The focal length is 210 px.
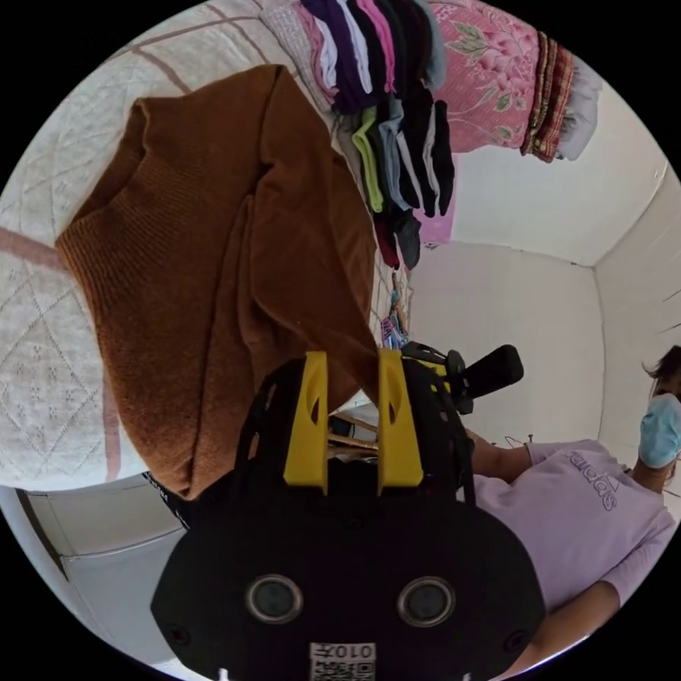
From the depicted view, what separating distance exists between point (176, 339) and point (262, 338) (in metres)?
0.11

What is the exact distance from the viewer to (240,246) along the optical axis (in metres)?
0.23

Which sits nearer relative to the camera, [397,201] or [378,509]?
[378,509]

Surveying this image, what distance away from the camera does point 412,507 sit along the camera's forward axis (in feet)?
0.15

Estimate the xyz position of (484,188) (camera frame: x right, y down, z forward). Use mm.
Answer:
(1267, -1392, 1379)

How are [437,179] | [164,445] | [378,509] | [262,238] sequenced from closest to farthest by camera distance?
[378,509] → [164,445] → [262,238] → [437,179]

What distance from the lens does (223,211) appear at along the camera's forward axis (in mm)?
205

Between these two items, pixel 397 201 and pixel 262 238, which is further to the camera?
pixel 397 201

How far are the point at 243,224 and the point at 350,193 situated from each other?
0.45m

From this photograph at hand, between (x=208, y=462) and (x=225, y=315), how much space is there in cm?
17.3

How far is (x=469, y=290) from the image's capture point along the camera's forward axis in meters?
2.17

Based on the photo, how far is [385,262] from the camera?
3.869 feet

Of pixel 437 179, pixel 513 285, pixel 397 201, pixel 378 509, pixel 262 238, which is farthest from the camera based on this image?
pixel 513 285

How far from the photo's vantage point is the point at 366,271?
0.73 meters

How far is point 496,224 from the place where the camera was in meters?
1.78

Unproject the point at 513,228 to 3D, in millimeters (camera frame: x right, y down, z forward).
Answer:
(1901, -1288, 1732)

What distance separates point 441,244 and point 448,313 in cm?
92.7

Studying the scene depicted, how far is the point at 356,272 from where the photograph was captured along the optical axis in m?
0.64

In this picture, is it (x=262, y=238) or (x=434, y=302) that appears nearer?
(x=262, y=238)

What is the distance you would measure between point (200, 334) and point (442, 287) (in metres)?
2.57

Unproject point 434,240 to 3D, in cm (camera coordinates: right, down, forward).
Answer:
(115.4, -124.9, 235.6)

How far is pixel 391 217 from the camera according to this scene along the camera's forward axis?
2.766ft

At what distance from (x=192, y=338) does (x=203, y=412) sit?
0.254 ft
